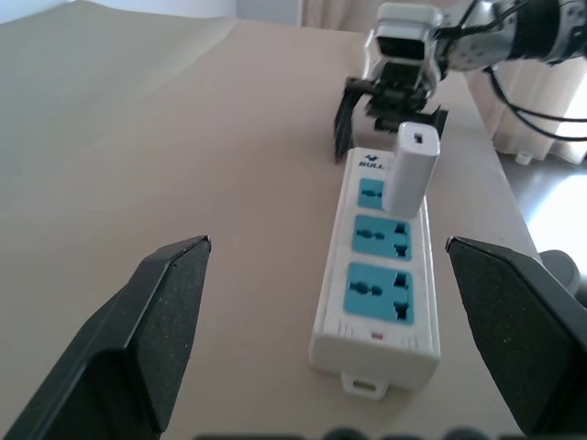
From the camera, how far is point (362, 83)? Round it. 32 cm
Estimate the camera's range to point (348, 105). Round it. 33 cm
Depth comparison between point (357, 97) and the strip at (379, 276): which is farther? point (357, 97)
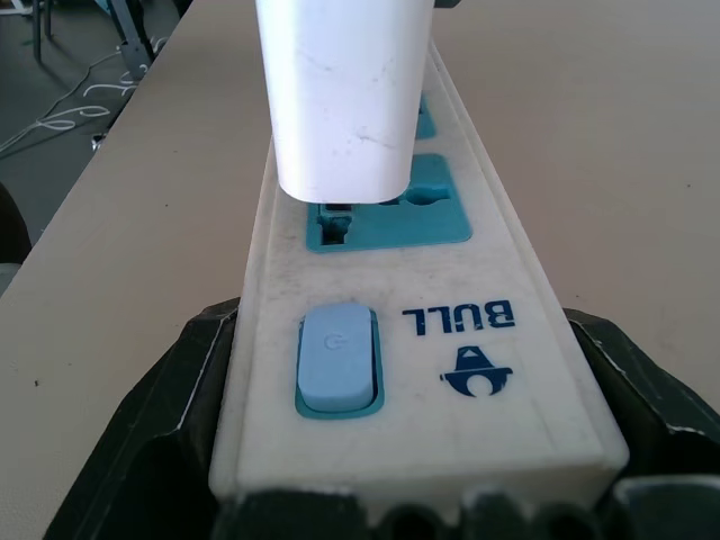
From the camera, how far is the pale blue switch at (334, 354)? Round it. 7 cm
Estimate the camera's range to point (248, 464). Round it. 6 cm
Depth comparison between point (719, 434) and point (366, 253): which is farther? point (366, 253)
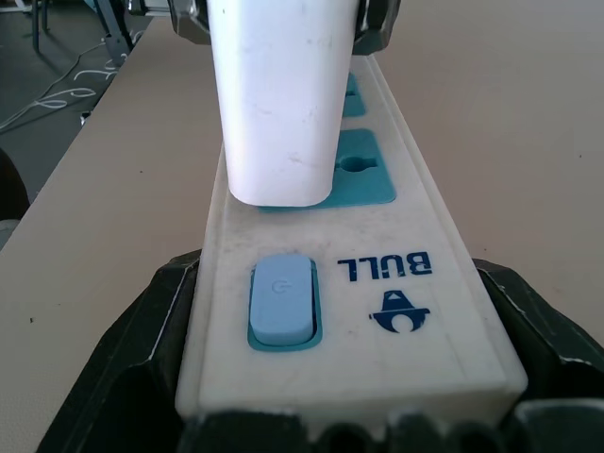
From the camera, how far is point (348, 373)? Round it. 6 cm
Estimate the camera's range to the charger at (279, 104). Round it. 7 cm
Depth comparison between the power strip at (378, 284) and point (68, 268): which is farther? point (68, 268)
